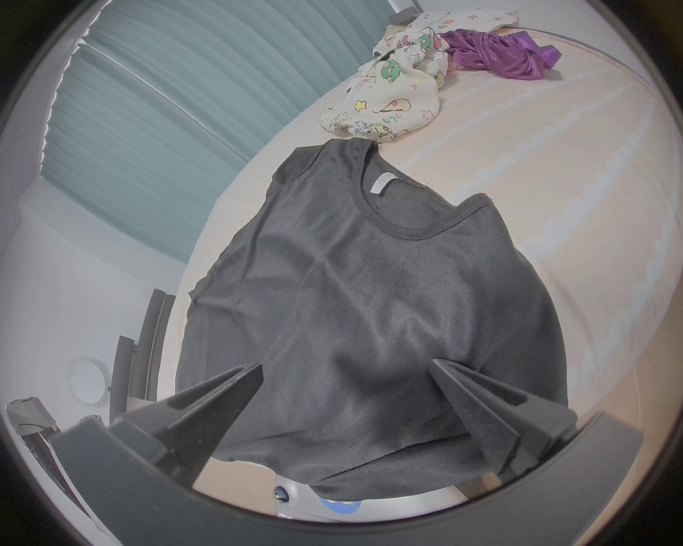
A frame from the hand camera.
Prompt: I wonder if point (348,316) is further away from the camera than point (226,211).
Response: No.

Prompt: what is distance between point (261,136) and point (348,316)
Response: Approx. 170.0 cm.

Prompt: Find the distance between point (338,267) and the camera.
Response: Approx. 16.3 cm.

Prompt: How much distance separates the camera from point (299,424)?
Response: Approx. 12.1 cm.

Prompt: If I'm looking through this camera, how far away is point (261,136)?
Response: Approx. 121.3 cm.

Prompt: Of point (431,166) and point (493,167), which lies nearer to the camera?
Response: Point (493,167).

